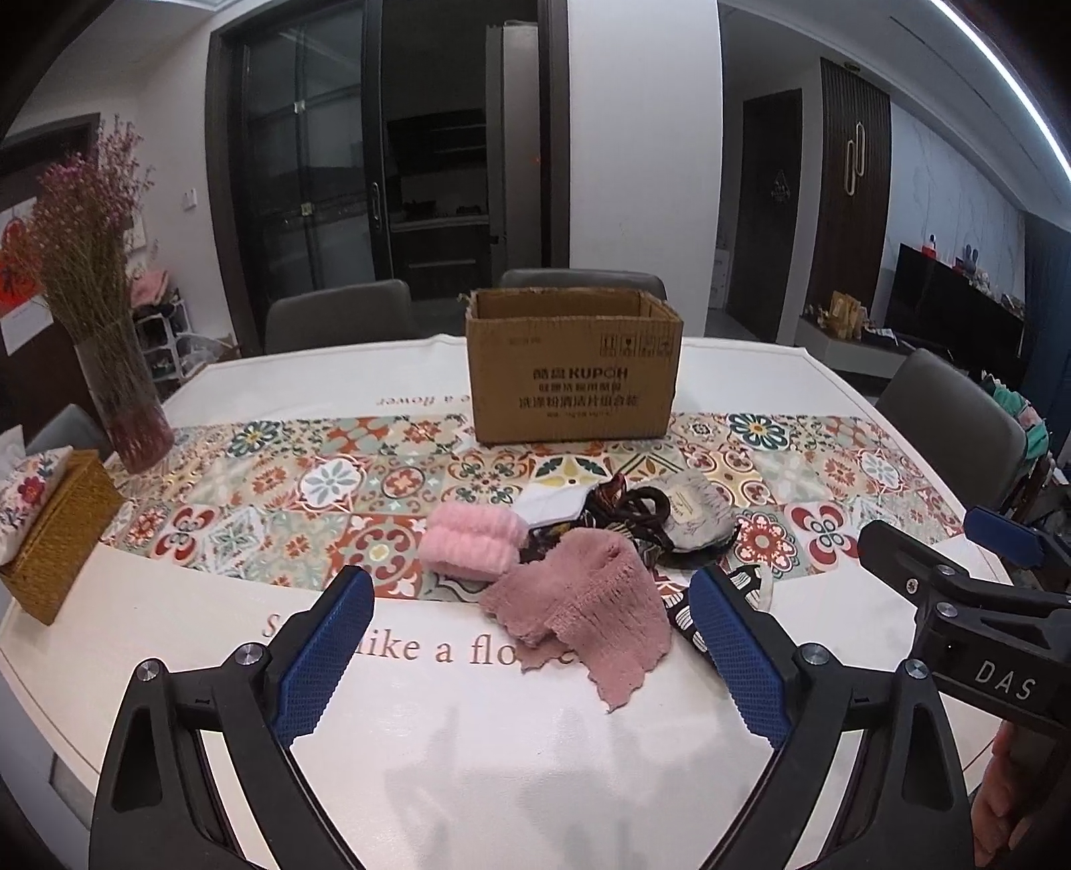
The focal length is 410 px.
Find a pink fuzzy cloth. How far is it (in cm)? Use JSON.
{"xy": [470, 542], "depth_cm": 30.0}
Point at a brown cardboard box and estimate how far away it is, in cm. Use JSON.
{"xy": [574, 363], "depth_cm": 42.1}
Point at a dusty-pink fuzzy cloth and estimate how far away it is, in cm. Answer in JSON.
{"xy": [589, 599], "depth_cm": 25.9}
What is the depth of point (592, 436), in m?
0.480
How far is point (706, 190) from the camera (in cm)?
122.4
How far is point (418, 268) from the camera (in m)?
3.216
